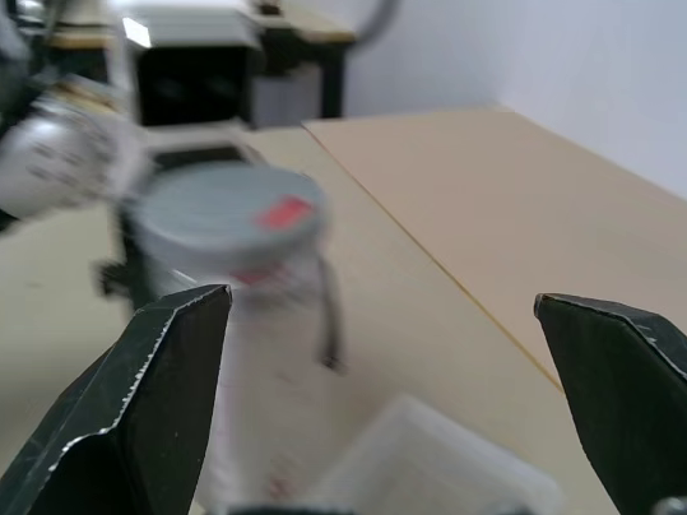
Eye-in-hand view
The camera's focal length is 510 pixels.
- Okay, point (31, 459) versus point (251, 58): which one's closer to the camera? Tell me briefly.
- Point (31, 459) is the nearer one.
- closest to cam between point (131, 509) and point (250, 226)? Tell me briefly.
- Point (131, 509), I think.
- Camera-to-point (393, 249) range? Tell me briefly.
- It's roughly 516 millimeters from the lens.
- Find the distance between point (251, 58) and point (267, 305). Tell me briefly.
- That's roughly 97 millimeters.
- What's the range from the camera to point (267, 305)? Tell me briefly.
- It's roughly 136 millimeters from the lens.
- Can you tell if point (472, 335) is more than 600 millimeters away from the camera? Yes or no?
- no
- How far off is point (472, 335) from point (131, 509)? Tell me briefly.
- roughly 378 millimeters
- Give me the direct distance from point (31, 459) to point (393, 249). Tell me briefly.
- Roughly 469 millimeters.
